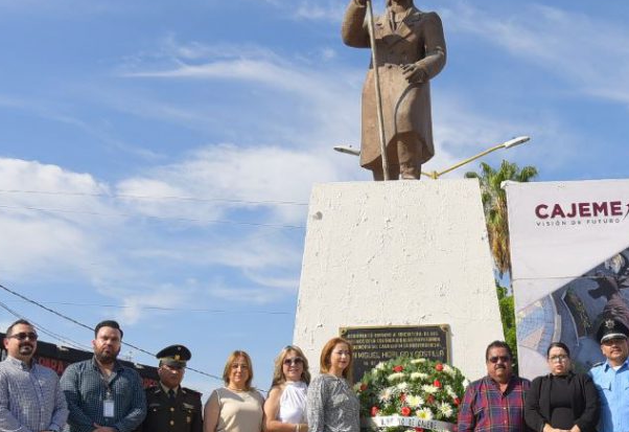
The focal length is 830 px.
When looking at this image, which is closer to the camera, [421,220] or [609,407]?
[609,407]

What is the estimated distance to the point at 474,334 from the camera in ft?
22.2

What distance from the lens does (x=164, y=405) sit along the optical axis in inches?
220

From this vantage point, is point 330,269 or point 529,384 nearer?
point 529,384

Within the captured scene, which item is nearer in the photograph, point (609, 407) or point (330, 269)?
point (609, 407)

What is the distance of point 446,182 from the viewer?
24.3 feet

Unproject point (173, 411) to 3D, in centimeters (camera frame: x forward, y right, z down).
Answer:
(558, -92, 129)

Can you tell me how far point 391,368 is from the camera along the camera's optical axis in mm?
6136

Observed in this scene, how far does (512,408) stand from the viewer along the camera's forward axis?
5.51m

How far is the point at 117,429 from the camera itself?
5.26 m

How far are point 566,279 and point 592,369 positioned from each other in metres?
2.38

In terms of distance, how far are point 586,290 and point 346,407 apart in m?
3.70

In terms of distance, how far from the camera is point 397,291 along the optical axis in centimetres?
705

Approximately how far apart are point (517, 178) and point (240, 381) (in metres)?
18.2

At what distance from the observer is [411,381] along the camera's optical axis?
5995 mm

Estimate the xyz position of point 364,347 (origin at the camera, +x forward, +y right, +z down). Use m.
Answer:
(6.86, 0.42, 1.09)

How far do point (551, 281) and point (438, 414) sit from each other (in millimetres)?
2882

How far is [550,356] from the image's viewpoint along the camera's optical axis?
5.64 meters

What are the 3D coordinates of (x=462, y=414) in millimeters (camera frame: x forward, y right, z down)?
(5665, 1025, 1375)

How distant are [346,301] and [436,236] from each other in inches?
38.1

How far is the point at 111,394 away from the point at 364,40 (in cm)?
458
